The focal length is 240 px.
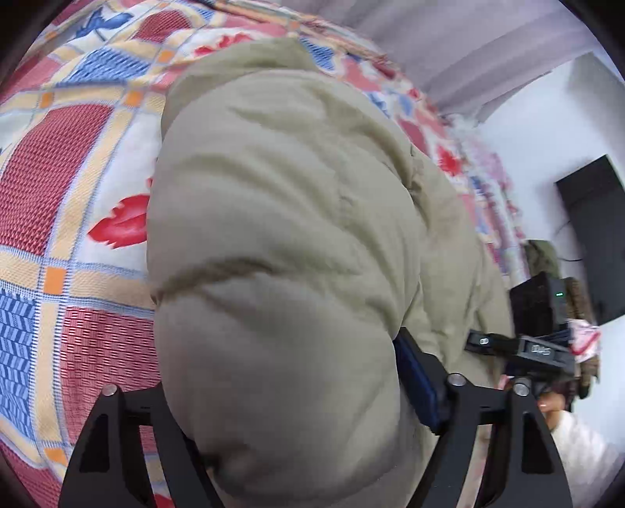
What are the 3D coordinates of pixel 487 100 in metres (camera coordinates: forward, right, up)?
(0.716, 0.824, 0.797)

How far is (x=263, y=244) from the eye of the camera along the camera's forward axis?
73 mm

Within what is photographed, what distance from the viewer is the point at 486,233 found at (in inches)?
23.28

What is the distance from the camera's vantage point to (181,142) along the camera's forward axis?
0.268 ft

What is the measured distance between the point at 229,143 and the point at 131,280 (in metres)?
0.124

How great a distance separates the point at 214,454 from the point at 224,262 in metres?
0.062

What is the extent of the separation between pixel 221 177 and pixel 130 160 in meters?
0.154

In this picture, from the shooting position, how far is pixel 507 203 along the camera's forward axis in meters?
0.715

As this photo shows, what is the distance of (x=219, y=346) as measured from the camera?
6.3 cm

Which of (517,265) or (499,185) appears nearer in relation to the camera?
(517,265)

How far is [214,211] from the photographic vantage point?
0.072 m

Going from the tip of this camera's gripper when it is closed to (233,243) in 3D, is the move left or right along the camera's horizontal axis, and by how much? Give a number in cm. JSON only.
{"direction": "left", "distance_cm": 2.5}

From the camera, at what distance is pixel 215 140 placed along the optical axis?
0.081m

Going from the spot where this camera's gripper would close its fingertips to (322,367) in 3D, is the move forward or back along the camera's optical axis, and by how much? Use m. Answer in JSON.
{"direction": "back", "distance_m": 0.065}

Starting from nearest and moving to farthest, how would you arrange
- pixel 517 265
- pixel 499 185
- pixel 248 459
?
1. pixel 248 459
2. pixel 517 265
3. pixel 499 185

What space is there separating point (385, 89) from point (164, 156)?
0.600 m

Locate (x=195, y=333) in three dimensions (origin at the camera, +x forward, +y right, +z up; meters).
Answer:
(0.064, -0.035, -0.020)

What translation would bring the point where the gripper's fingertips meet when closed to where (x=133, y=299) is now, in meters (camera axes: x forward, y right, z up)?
(0.001, -0.125, 0.012)

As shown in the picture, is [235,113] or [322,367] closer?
[322,367]

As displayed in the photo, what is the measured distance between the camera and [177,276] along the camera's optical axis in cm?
6.9

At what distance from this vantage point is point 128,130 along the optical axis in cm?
14.3

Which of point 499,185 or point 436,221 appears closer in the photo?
point 436,221

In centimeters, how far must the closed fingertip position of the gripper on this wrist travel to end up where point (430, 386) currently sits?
7.3

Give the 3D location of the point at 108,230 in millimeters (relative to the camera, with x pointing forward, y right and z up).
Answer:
(130, -154, 28)

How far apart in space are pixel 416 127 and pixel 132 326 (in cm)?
67.0

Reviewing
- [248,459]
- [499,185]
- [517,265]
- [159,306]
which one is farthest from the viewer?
[499,185]

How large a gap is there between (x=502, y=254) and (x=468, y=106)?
2.425ft
